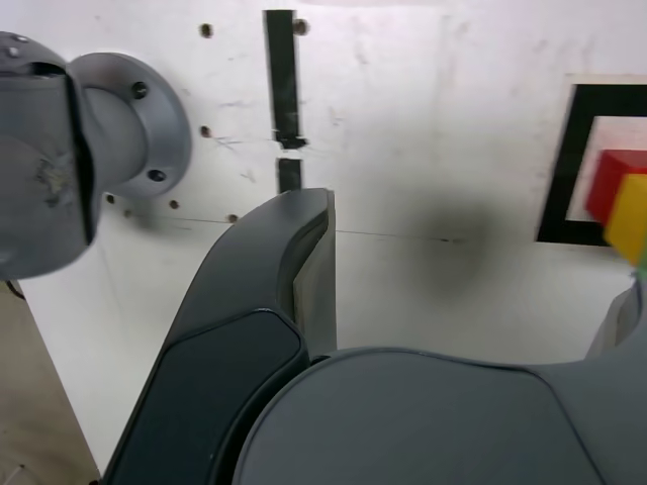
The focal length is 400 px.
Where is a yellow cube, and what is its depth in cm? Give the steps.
Location: (625, 232)
Endpoints: (625, 176), (625, 258)
Size in pixels = 258 - 176 = 82 px
Real size: about 4.5 cm
Depth = focal length * real size / size in pixels = 400 * 4.5 / 82 = 22.0 cm
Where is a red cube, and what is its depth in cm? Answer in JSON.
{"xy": [617, 164], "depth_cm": 23.0}
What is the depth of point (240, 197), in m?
0.306
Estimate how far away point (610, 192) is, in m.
0.236
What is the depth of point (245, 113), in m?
0.276
